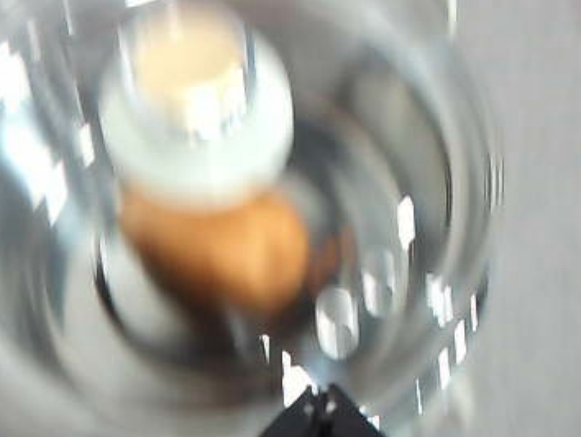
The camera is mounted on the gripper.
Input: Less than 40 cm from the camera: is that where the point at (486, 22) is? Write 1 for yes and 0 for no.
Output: 0
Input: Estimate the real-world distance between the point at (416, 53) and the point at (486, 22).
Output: 21 cm
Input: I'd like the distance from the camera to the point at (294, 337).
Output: 39 cm
